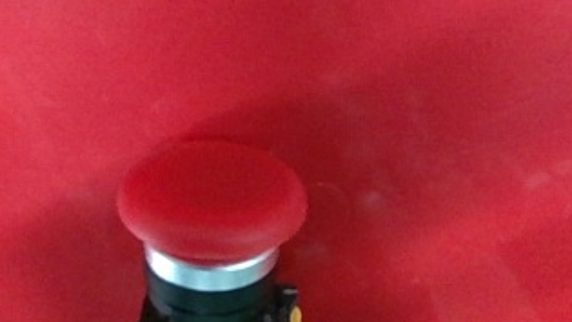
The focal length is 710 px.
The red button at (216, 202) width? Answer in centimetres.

~3.8 cm

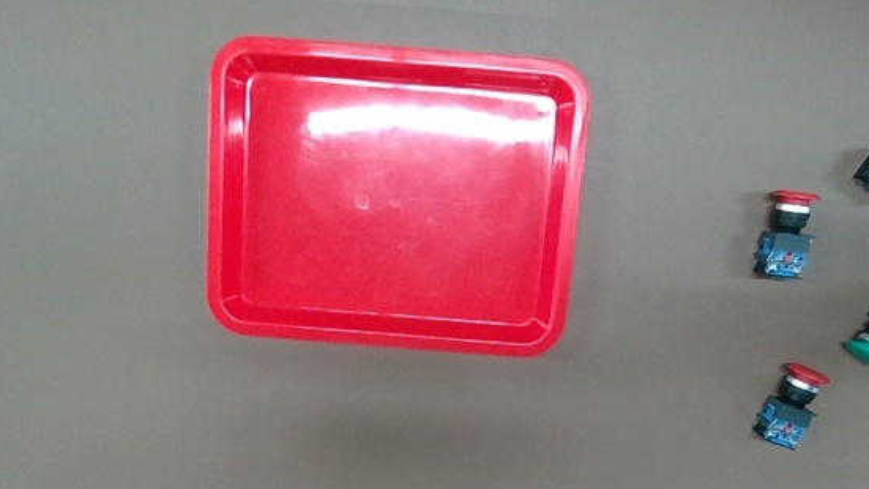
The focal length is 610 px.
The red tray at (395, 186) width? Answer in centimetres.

~33.0 cm

